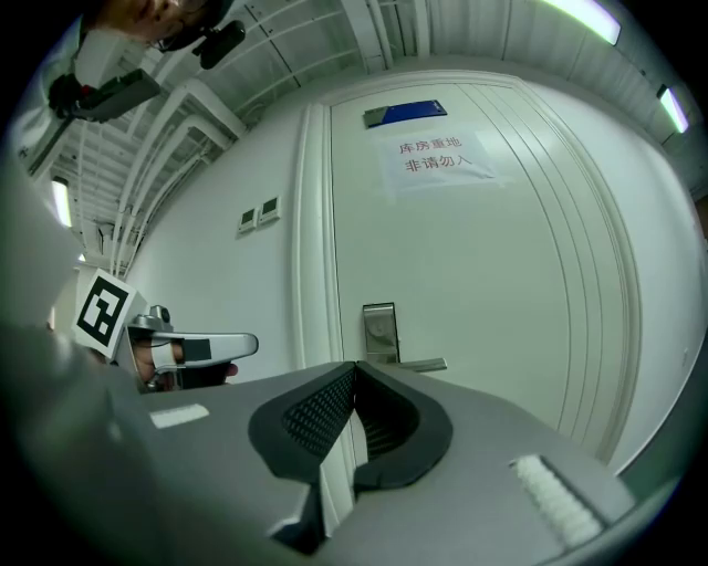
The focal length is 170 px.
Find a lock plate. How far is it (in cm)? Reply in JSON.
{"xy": [381, 331], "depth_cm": 34.5}
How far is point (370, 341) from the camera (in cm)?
34.9
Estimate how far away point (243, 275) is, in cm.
49.9
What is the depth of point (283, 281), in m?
0.441
